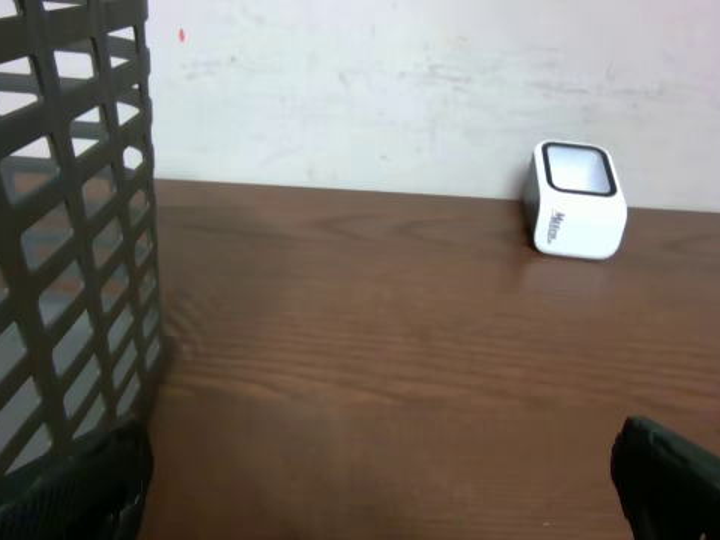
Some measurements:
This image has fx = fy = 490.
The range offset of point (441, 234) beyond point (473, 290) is 3 inches.
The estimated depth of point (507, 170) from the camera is 24 inches.
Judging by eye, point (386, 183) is 24 inches from the camera.
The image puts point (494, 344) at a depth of 15 inches.
